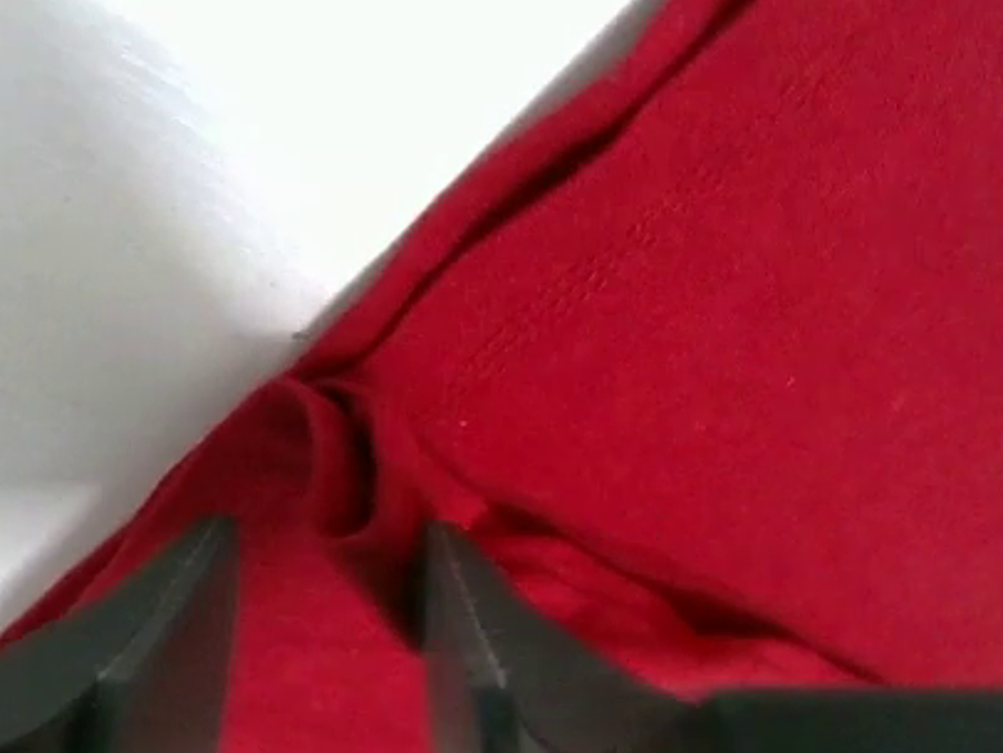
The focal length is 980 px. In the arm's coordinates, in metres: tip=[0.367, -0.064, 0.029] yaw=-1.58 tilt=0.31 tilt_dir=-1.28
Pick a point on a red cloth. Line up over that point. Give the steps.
Red cloth: at (776, 323)
Spot straight below the gripper: (306, 486)
Error right in the picture: about 0.084 m
Error up in the picture: about 0.013 m
Picture right, in the arm's axes = (cos(yaw), sin(yaw)) = (cos(-1.58), sin(-1.58)) = (-0.009, -1.000)
Picture up, in the arm's axes = (-sin(yaw), cos(yaw)) = (1.000, -0.009)
Move = error right * picture right + error up * picture up = 0.084 * (-0.009, -1.000) + 0.013 * (1.000, -0.009) = (0.012, -0.084) m
New position = tip + move = (0.367, -0.064) + (0.012, -0.084) = (0.379, -0.148) m
Distance to move = sqrt(0.012^2 + (-0.084)^2) = 0.085 m
Lined up before moving (within 0.02 m)? 0.085 >= 0.02, so no
